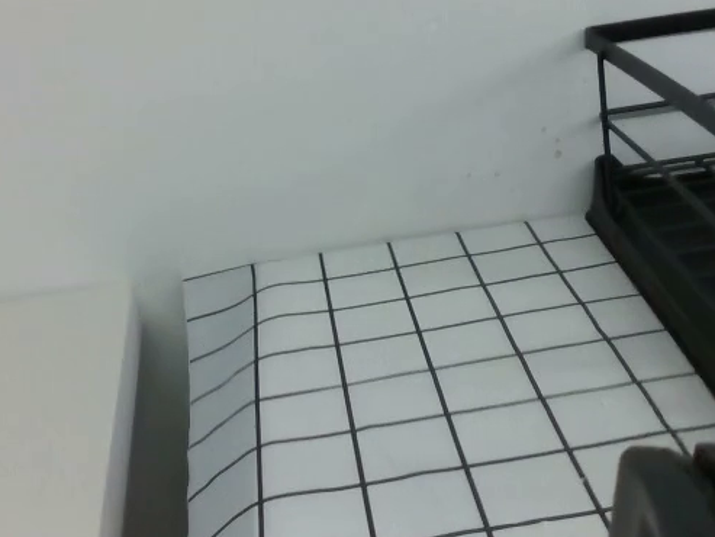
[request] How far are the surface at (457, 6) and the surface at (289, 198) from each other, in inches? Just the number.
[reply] 6.1
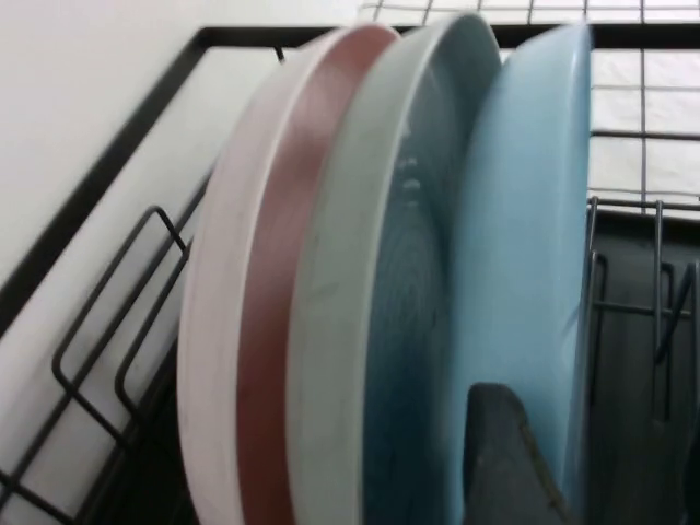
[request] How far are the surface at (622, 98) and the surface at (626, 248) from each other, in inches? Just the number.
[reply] 6.6
